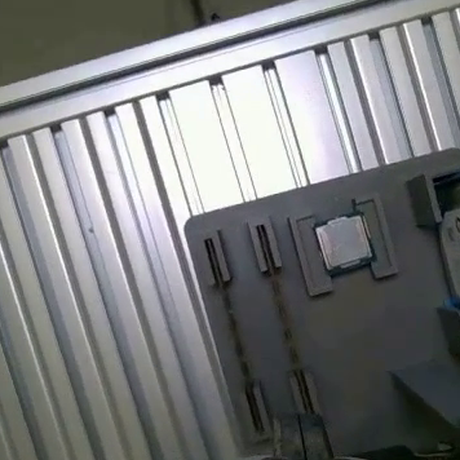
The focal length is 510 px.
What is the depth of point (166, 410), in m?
0.369
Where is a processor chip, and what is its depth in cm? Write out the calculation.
Pixel: (343, 237)
Opposite edges: (337, 217), (351, 267)
Size in the image = sqrt((351 - 337)^2 + (267 - 217)^2) = 52 px
True size: about 3.5 cm
Depth = focal length * true size / size in the image = 510 * 3.5 / 52 = 34.3 cm
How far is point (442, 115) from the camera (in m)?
0.364
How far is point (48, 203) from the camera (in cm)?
36.4
